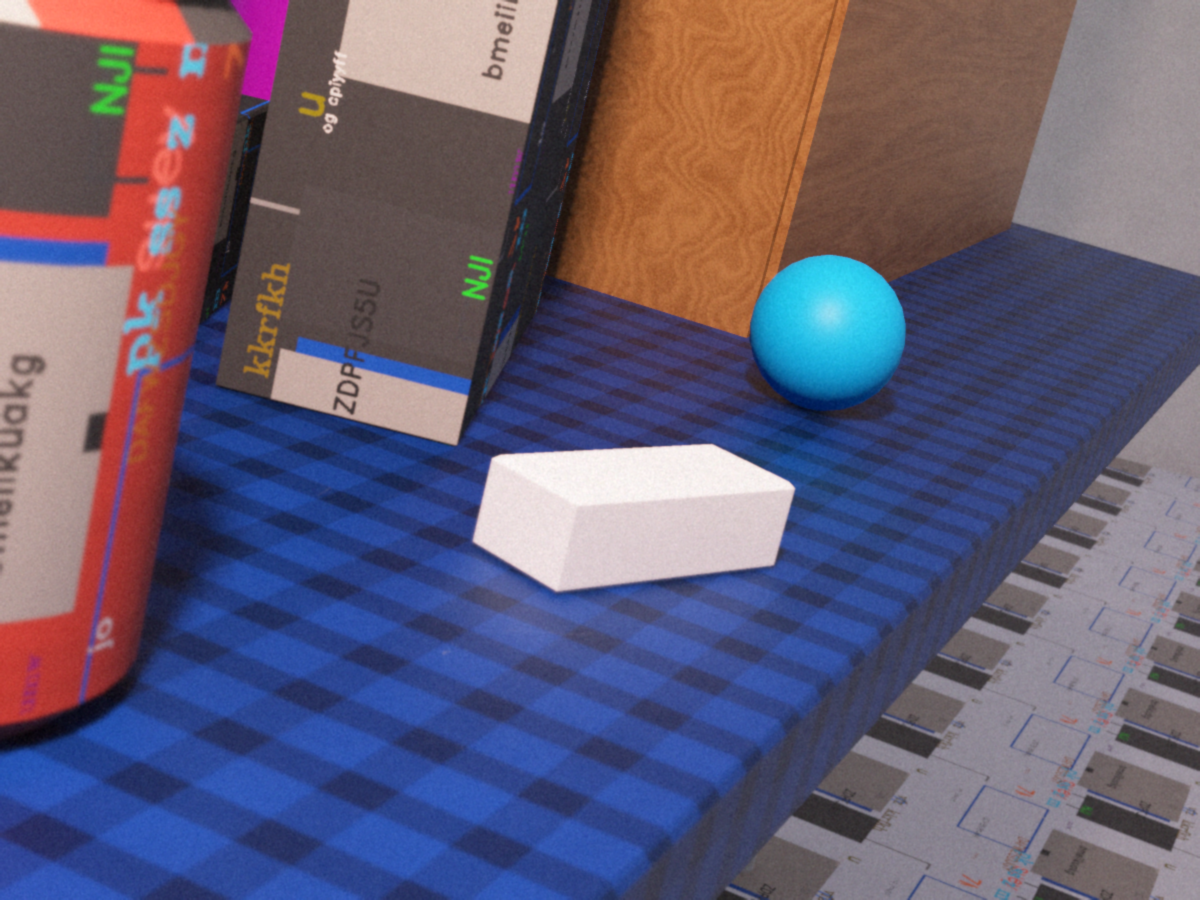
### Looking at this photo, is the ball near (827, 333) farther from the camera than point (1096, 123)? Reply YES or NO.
NO

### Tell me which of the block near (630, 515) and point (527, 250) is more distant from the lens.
Point (527, 250)

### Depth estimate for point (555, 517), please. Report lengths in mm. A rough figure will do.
Roughly 399 millimetres

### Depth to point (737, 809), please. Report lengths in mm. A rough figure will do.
Roughly 348 millimetres

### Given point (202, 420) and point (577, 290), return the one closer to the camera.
Point (202, 420)

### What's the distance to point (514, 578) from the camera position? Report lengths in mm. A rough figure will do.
Roughly 404 millimetres

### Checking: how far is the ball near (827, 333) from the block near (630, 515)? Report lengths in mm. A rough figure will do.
Roughly 186 millimetres

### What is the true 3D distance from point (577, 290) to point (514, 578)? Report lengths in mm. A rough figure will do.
Roughly 298 millimetres

